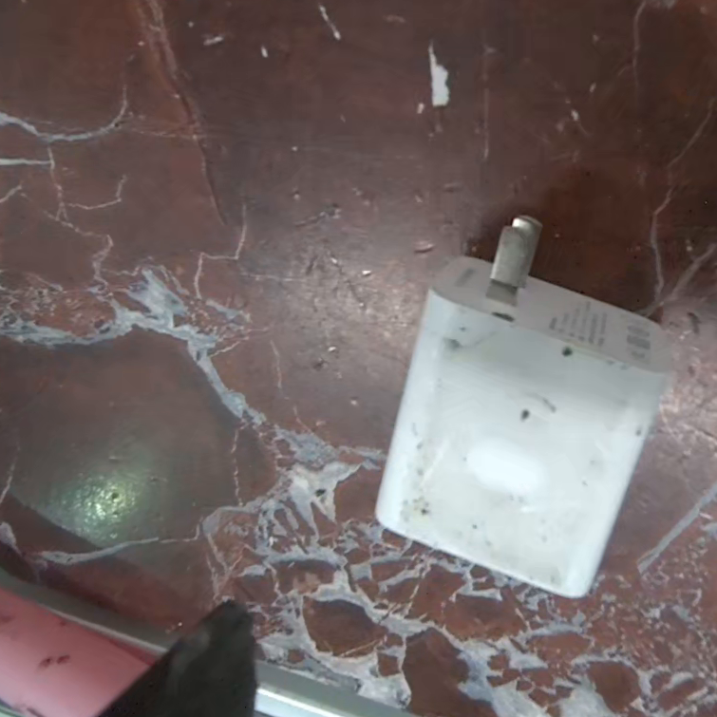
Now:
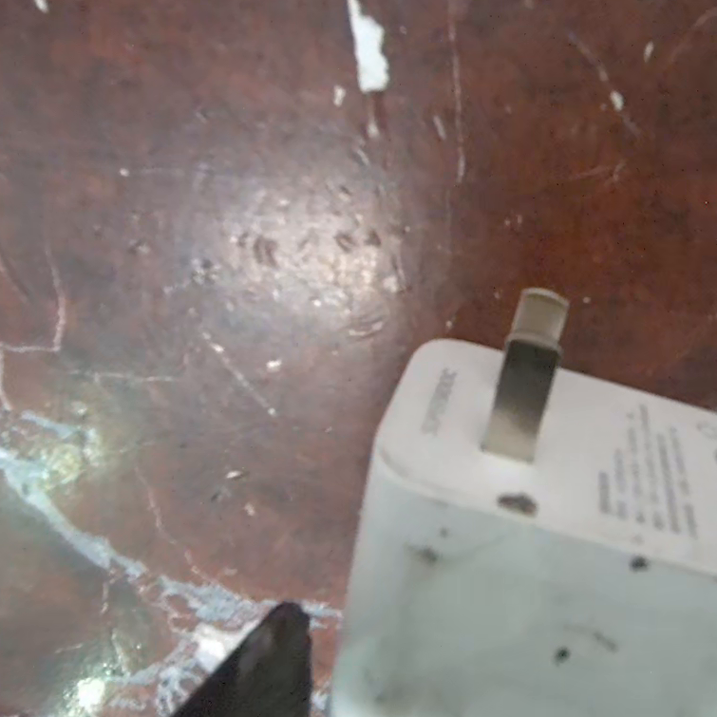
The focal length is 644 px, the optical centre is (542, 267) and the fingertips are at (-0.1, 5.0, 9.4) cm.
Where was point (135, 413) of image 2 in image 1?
[276, 303]
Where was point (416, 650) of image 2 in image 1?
[443, 410]
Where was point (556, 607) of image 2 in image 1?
[522, 380]
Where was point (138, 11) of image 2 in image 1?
[316, 59]
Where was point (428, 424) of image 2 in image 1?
[458, 283]
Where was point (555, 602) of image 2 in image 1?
[521, 376]
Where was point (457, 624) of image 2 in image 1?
[467, 392]
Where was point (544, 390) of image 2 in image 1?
[525, 266]
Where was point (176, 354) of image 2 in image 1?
[308, 263]
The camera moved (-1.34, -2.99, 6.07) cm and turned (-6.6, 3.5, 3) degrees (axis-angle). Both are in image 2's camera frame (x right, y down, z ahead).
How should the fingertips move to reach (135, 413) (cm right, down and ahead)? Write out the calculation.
Same point in image 1: (276, 303)
Lens distortion: small
Corrected for the turn = (276, 303) rotated by (6.6, -3.5, -3) degrees = (229, 244)
Parallax in y = 244 - 413 = -169 px
Pixels from centre = 244 - 267 = -23 px
Depth = (focal length * move down - pixels from centre * move ahead) / parallax = (644 * (-2.99) - (-23) * 6.07) / (-169) = (-1925.56 - (-139.61)) / (-169) = -1785.95 / (-169) = 10.6 cm
Right of the camera ≈ -6.7 cm
Down from the camera ≈ 2.2 cm
Offset = (right, down, depth) - fingertips = (-6.7, 2.2, 10.6) - (-0.1, 5.0, 9.4) = (-6.6, -2.8, 1.2) cm
Between the fingers? no
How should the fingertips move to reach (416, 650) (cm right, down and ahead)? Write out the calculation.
Same point in image 1: (443, 410)
Lens distortion: small
Corrected for the turn = (443, 410) rotated by (6.6, -3.5, -3) degrees = (410, 341)
Parallax in y = 341 - 650 = -309 px
Pixels from centre = 341 - 267 = 74 px
Depth = (focal length * move down - pixels from centre * move ahead) / parallax = (644 * (-2.99) - 74 * 6.07) / (-309) = (-1925.56 - 449.18) / (-309) = -2374.74 / (-309) = 7.7 cm
Right of the camera ≈ -1.5 cm
Down from the camera ≈ 4.3 cm
Offset = (right, down, depth) - fingertips = (-1.5, 4.3, 7.7) - (-0.1, 5.0, 9.4) = (-1.4, -0.7, -1.7) cm
Between the fingers? maybe
